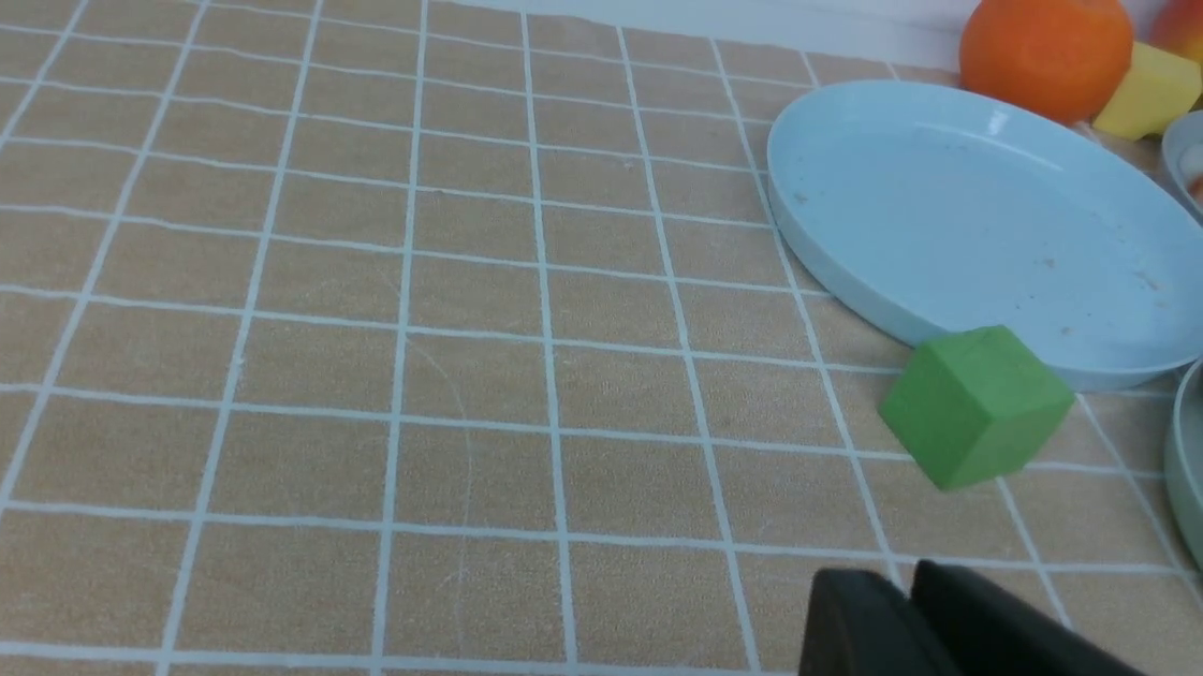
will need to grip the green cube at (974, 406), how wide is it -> roughly 5.1 cm
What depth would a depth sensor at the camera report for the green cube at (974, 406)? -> roughly 28.4 cm
